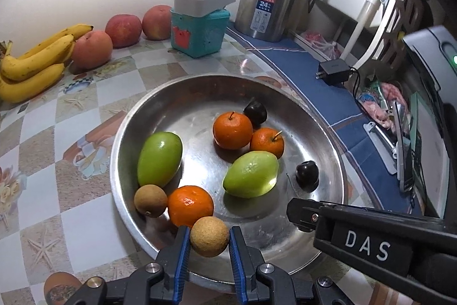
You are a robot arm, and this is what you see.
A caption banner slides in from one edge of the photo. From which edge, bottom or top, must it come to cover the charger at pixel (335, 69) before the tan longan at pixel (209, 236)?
Top.
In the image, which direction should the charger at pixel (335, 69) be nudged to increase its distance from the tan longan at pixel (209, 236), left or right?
Right.
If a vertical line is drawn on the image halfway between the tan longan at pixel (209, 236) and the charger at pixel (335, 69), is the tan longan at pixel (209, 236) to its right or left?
Left.
